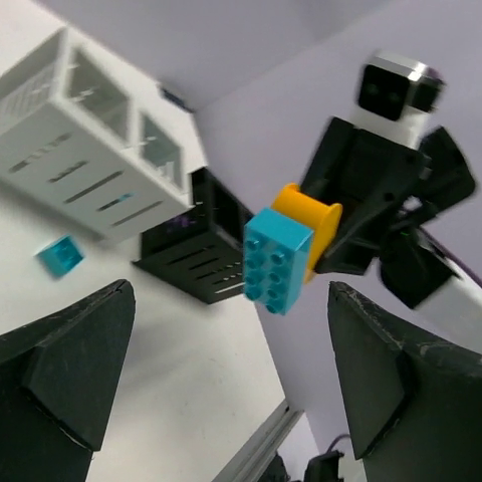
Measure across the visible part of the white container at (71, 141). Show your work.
Actual span ≈ 14.5 cm
Opposite edges: (34, 199), (135, 103)
Apparent span = √((135 - 34)² + (199 - 103)²) = 139 px
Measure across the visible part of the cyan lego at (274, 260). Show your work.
Actual span ≈ 3.6 cm
Opposite edges: (244, 254), (306, 268)
Apparent span = √((306 - 244)² + (268 - 254)²) = 64 px
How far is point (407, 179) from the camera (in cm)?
28.1
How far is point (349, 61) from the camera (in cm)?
83.8
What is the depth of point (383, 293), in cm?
80.5
